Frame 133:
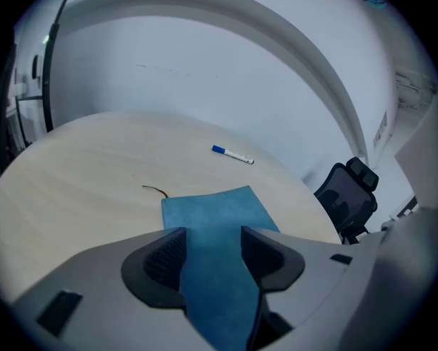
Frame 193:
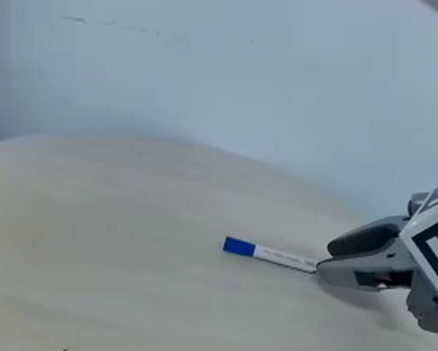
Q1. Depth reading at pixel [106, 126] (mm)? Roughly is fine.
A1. 723 millimeters.

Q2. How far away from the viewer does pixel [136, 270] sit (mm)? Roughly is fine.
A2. 254 millimeters.

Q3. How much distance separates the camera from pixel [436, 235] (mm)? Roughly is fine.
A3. 133 millimeters.

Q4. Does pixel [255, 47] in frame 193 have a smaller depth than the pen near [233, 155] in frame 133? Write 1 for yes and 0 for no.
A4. 0

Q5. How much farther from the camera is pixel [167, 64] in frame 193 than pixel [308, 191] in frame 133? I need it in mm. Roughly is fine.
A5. 238 millimeters.

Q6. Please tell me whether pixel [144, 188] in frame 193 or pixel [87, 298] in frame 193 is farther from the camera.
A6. Pixel [144, 188] in frame 193.

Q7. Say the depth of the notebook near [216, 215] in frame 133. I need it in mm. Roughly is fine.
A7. 145 millimeters.

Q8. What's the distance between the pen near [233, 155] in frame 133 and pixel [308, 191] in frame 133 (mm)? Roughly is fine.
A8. 393 millimeters.

